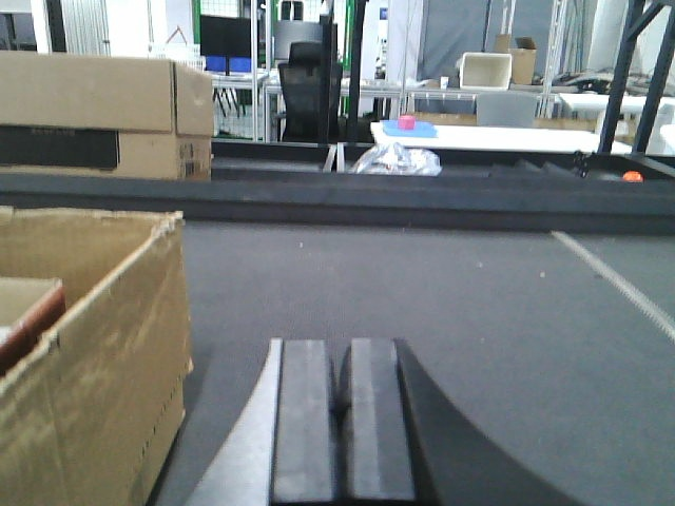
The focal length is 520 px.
Question: If you measured straight from the spot at pixel 670,230 to the spot at pixel 311,397 with a ruler, what would you get? Measure in cm. Just the number.
Answer: 115.8

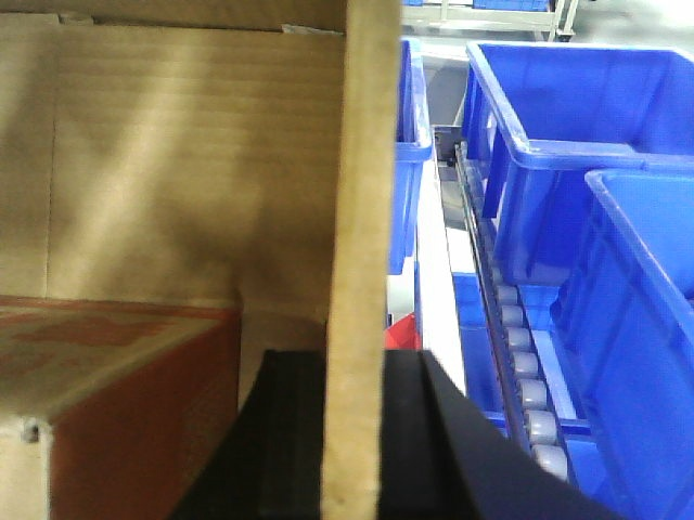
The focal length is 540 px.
Question: If you measured straight from the spot at pixel 245,208 to the spot at pixel 242,179 with a ruler, what would you get? Measure in cm. Just the number.
Answer: 1.4

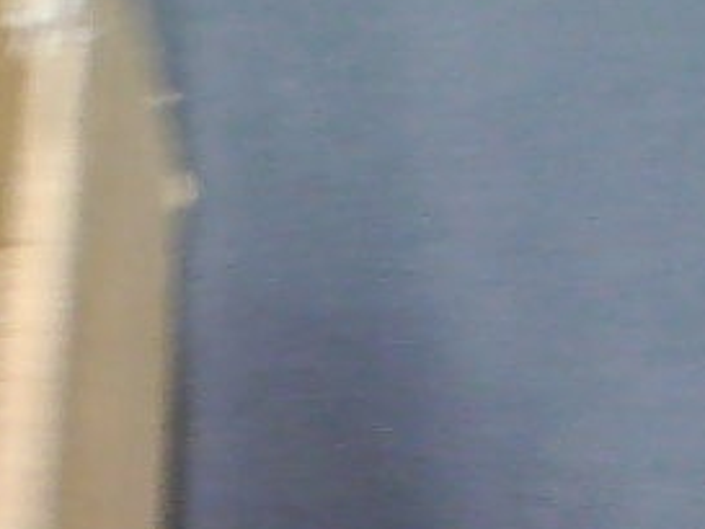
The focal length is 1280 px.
Question: If you measured straight from the spot at pixel 225,9 to the spot at pixel 626,158 with a ruler, what would you get? Measure in cm. Just the number.
Answer: 14.9

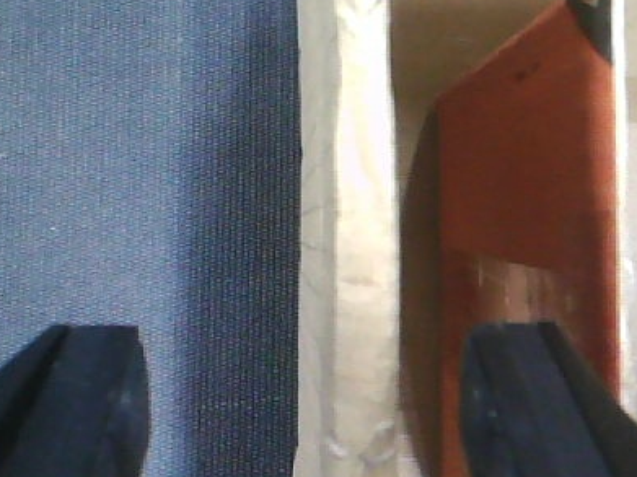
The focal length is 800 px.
Question: If you measured straight from the spot at pixel 523,204 to the spot at pixel 123,308 with a ruler, what would you get? Measure in cm. Just the number.
Answer: 16.5

